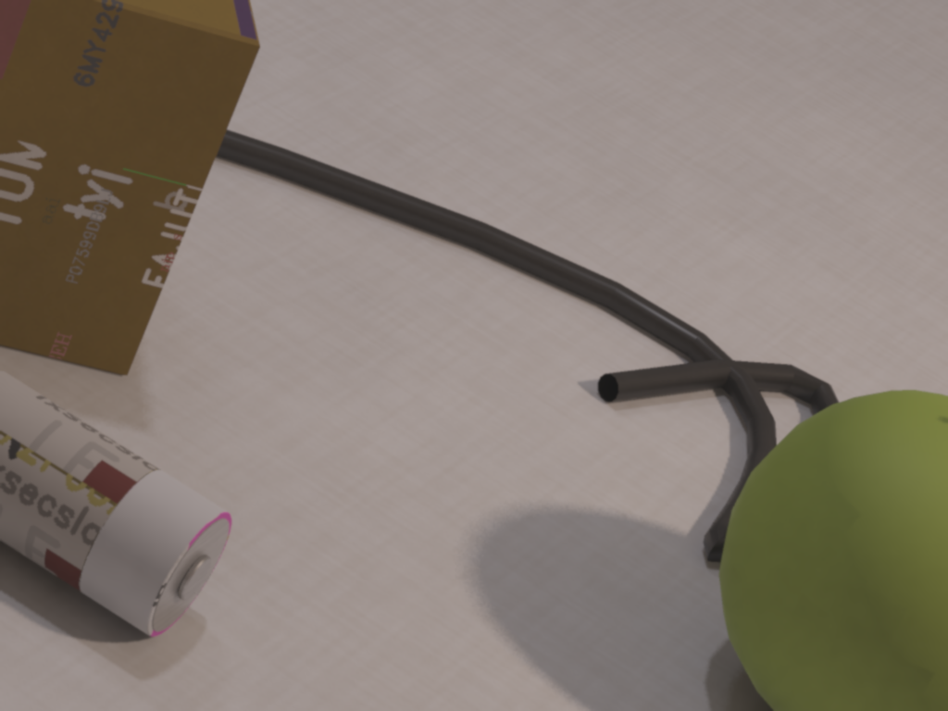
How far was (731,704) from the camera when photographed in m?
0.697

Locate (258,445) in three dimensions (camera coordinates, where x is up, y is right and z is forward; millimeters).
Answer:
(-18, -42, 710)

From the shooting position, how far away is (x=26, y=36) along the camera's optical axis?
2.189ft

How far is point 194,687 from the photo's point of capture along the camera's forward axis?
63.5 centimetres

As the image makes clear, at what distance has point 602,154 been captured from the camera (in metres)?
0.886

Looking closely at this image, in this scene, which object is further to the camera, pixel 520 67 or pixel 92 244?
pixel 520 67

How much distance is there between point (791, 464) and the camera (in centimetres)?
67.8

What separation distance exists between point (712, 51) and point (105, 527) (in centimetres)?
37.8

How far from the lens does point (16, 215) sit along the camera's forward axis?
2.257 feet

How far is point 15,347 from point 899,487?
17.5cm

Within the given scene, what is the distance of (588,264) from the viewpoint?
0.832 m

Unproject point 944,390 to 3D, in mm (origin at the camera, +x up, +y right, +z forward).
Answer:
(-8, 111, 849)

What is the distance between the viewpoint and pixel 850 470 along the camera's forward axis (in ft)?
2.189

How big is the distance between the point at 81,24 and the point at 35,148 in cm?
2.8

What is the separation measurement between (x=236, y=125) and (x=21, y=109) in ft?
0.494

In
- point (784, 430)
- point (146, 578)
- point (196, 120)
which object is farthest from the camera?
point (784, 430)

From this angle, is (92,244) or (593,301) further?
(593,301)

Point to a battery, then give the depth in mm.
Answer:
(102, 513), 630 mm
